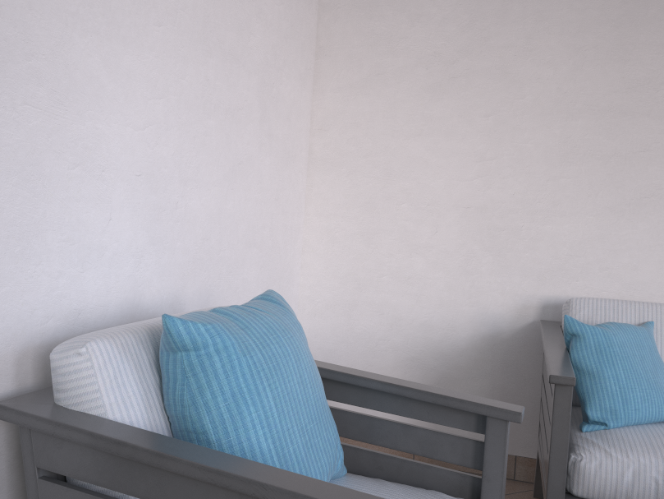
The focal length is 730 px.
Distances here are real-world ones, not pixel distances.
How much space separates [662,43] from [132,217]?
2.13 meters

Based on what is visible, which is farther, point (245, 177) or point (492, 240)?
point (492, 240)

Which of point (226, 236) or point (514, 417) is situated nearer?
point (514, 417)

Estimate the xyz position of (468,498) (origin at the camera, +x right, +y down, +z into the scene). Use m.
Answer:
(0.32, 0.58, 1.73)

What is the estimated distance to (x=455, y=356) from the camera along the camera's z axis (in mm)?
2987

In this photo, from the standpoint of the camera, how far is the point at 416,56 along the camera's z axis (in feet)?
9.78

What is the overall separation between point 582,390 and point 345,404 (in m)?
1.09

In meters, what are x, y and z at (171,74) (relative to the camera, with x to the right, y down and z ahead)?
(-0.41, -0.45, 1.83)

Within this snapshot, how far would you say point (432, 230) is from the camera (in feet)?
9.82

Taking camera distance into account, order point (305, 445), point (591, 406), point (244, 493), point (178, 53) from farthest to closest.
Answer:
point (591, 406), point (178, 53), point (305, 445), point (244, 493)

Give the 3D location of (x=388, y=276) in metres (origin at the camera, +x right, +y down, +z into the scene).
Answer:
(0.23, 0.11, 3.04)

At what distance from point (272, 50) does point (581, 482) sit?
1.70m

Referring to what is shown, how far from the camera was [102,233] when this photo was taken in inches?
62.0

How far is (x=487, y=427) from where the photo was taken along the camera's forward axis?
1677 millimetres

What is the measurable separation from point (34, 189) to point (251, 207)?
46.3 inches

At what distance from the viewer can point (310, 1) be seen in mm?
2957

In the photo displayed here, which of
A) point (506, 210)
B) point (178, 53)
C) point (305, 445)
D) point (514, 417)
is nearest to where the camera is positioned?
point (305, 445)

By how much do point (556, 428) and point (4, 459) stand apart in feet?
4.84

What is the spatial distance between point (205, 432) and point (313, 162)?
1.96m

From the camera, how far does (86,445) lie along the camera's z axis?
45.0 inches

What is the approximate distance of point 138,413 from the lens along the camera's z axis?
1269 millimetres

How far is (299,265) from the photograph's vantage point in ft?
10.2

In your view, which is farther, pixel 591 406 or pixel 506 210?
pixel 506 210
